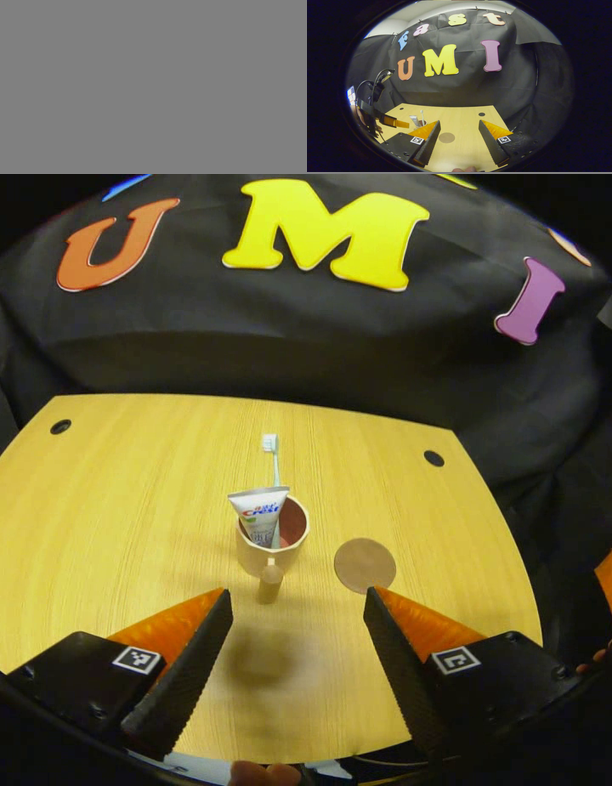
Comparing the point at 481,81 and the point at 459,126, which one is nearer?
the point at 459,126

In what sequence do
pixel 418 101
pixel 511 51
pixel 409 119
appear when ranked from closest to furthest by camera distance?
pixel 511 51, pixel 409 119, pixel 418 101

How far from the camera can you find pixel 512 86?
0.539 meters

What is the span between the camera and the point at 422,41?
59.5 cm

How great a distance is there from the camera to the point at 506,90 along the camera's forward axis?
1.868ft

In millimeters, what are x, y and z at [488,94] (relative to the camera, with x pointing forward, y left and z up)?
(630, -259, -6)

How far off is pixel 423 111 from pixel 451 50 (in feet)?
2.254

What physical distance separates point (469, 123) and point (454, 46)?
682 millimetres

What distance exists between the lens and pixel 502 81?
1.817 ft

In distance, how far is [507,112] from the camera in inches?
24.80

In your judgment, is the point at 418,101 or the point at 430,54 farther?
the point at 418,101

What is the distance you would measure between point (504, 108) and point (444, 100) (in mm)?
582

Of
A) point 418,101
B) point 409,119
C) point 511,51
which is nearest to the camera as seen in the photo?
point 511,51

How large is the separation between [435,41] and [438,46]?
0.085 meters

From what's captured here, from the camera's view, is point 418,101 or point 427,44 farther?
point 418,101

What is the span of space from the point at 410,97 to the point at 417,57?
1.781ft

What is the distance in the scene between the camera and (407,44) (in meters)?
0.616

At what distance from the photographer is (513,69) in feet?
1.598

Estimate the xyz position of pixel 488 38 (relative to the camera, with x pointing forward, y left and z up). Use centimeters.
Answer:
(45.2, -25.7, 50.3)

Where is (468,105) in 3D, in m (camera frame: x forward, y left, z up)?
(0.720, -0.099, -0.127)

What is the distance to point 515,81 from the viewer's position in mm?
514

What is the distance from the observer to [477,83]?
2.019 feet

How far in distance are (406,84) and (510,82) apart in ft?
3.537
